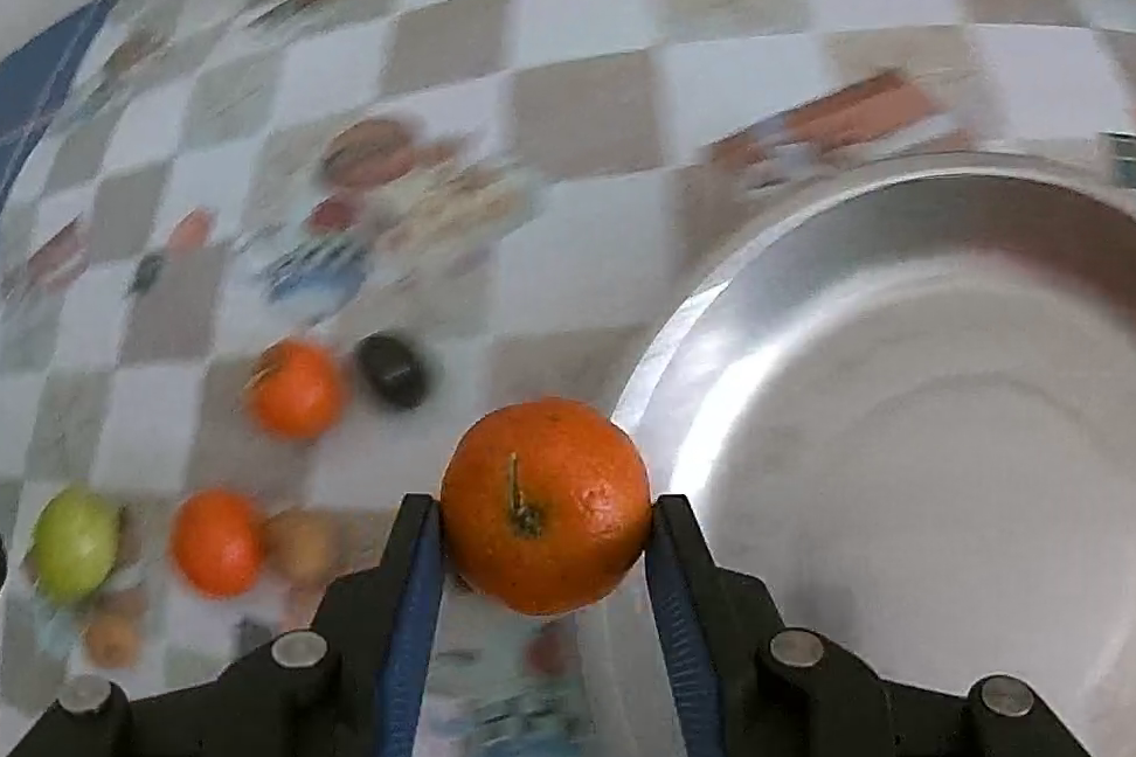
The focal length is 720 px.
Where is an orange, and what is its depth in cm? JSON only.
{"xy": [545, 520], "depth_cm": 10.8}
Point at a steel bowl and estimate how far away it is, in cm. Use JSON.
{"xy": [986, 500], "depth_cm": 17.9}
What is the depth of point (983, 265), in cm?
20.0
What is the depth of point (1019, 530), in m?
0.172
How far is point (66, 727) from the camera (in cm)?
5.7
